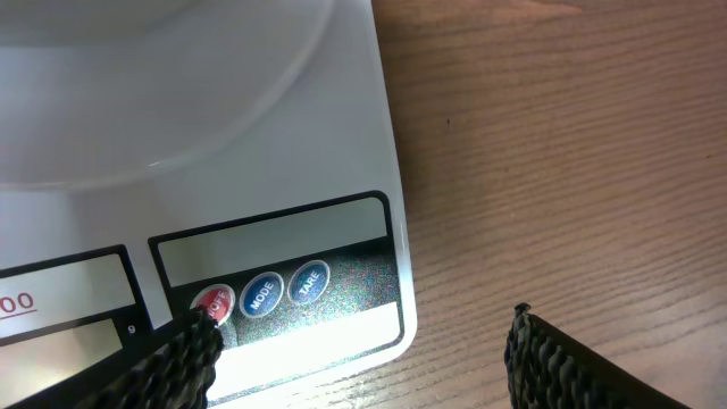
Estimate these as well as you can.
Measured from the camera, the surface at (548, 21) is 6.0 in away.
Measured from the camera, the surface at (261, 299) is 4.3 in away.
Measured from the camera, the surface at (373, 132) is 4.4 in away.
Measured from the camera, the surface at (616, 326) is 7.1 in away.
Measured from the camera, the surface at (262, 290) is 4.3 in away.
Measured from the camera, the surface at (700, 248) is 7.6 in away.
